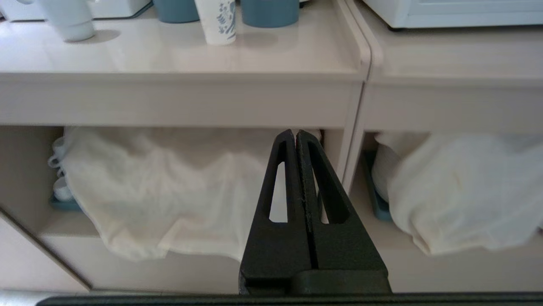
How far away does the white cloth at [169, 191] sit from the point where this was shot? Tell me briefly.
72.8cm or so.
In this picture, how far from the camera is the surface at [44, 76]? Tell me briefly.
It's 41.9cm away.
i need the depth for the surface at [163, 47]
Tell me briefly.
It's 47.6cm away.
